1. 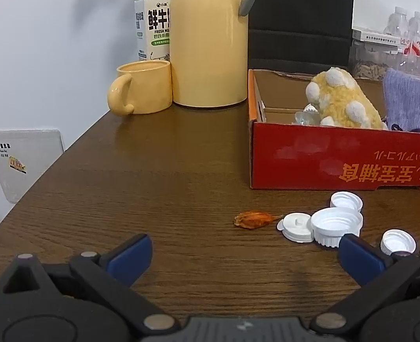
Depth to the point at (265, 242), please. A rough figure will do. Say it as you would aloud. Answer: twenty-two centimetres
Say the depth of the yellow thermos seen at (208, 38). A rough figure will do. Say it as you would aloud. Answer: forty-four centimetres
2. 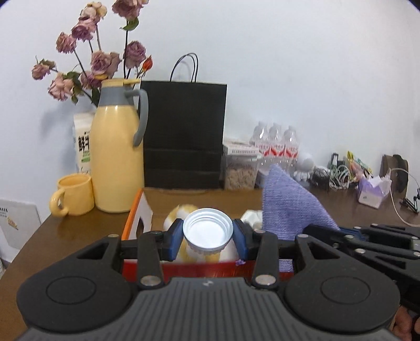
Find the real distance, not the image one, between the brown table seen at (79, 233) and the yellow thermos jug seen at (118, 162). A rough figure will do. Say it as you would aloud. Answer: eighteen centimetres
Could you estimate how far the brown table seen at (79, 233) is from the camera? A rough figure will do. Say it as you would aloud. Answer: thirty-three centimetres
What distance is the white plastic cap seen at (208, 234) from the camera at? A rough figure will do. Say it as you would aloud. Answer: fourteen centimetres
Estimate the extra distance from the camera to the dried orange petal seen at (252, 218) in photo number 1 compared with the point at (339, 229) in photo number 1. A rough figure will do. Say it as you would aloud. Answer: four centimetres
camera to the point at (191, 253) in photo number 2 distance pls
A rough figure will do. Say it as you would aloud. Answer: twenty-two centimetres
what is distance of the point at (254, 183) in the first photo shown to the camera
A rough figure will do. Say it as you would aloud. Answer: twenty-eight centimetres
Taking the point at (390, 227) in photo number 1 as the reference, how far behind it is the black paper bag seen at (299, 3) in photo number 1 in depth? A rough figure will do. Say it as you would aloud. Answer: twenty-nine centimetres
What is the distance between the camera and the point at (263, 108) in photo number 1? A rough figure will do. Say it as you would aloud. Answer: forty-six centimetres
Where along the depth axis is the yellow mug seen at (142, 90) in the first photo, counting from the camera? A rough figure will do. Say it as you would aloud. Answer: forty-six centimetres
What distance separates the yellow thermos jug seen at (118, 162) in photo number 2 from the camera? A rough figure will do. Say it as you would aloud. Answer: forty-one centimetres
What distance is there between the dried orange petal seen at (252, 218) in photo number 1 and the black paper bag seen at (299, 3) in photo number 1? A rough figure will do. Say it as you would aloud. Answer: forty-nine centimetres
